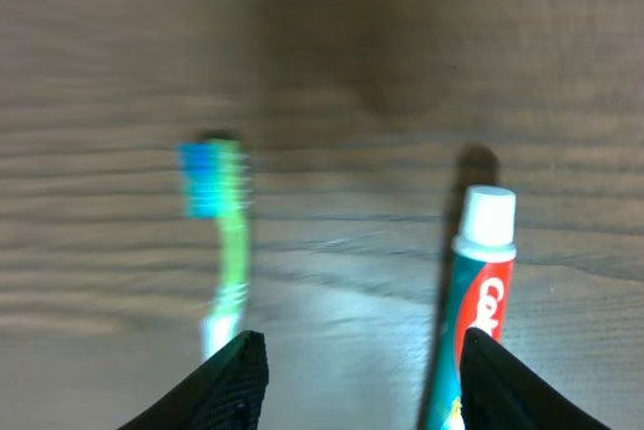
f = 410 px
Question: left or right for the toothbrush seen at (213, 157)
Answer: left

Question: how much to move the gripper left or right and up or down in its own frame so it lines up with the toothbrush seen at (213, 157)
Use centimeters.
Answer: 5 centimeters left and 2 centimeters up

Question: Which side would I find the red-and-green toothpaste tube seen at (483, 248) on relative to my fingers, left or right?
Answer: right

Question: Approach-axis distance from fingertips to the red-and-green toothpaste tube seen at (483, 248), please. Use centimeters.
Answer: 5 centimeters

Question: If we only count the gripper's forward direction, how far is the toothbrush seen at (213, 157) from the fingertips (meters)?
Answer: 0.08 meters

